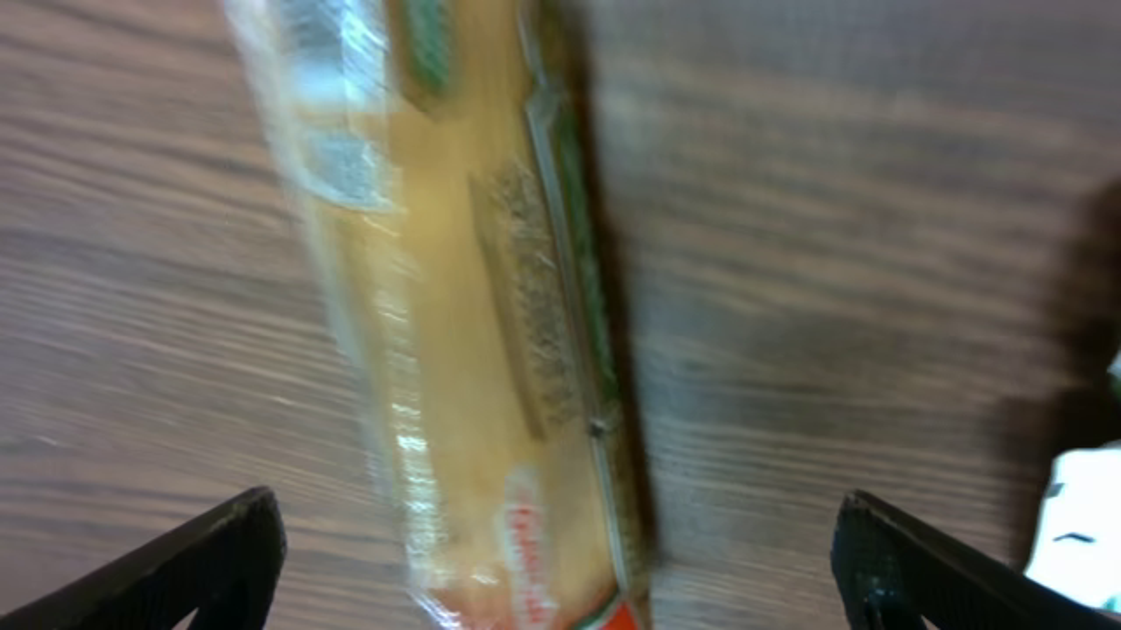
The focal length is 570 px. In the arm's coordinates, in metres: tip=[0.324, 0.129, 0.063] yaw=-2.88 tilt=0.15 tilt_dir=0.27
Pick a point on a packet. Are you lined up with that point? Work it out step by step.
Packet: at (414, 104)
Spot straight below the gripper: (589, 363)
Offset right in the image ≈ -0.032 m
Offset up in the image ≈ 0.062 m
Image right, in the arm's axes = (cos(yaw), sin(yaw)) = (cos(-2.88), sin(-2.88)) = (-0.966, -0.259)
Image up, in the arm's axes = (-sin(yaw), cos(yaw)) = (0.259, -0.966)
Move = offset right × image right + offset up × image up = -0.032 × (-0.966, -0.259) + 0.062 × (0.259, -0.966) = (0.047, -0.052) m
Goal = tip + move = (0.324, 0.129) + (0.047, -0.052) = (0.371, 0.077) m
Length of the move = √(0.047² + (-0.052)²) = 0.070 m
Lined up (within 0.02 m)? 0.070 ≥ 0.02, so no
